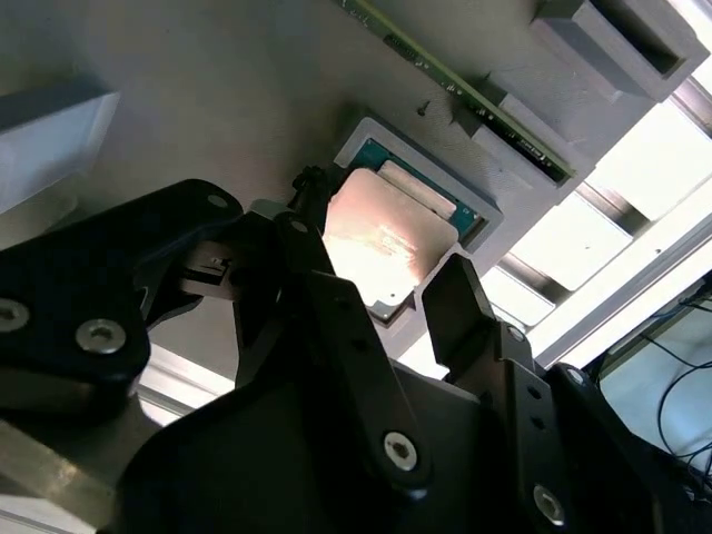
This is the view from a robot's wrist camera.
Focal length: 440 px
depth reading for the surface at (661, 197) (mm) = 161
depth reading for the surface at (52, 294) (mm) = 67
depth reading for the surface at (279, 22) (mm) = 129
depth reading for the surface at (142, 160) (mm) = 151
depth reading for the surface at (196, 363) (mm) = 202
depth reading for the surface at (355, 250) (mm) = 150
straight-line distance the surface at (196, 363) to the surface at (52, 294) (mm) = 144
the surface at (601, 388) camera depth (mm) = 1160
